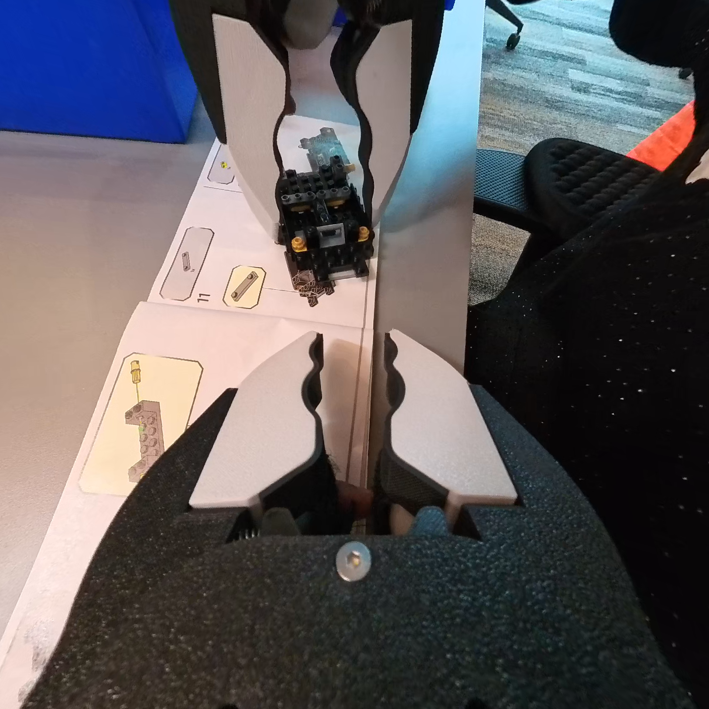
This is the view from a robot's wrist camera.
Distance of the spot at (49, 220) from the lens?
Approximately 18.3 cm

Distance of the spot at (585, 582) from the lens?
Approximately 5.0 cm

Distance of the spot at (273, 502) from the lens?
Approximately 6.5 cm

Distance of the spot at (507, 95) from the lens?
Approximately 156.7 cm

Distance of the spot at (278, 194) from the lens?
Approximately 16.0 cm

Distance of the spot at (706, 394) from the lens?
Approximately 12.0 cm

